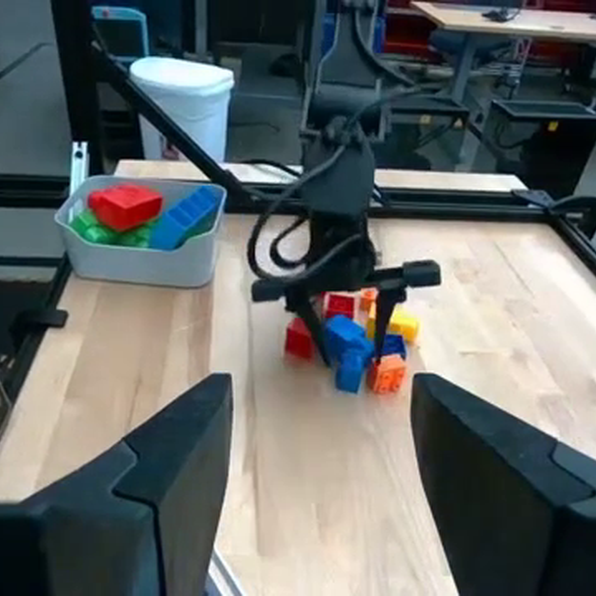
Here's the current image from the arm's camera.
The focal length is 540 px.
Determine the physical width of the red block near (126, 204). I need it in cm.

Around 8.3 cm, I'd say.

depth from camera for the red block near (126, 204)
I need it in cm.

I'd estimate 65.6 cm.

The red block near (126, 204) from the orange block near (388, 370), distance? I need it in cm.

Approximately 36.7 cm.

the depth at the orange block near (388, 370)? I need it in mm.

The orange block near (388, 370) sits about 539 mm away.

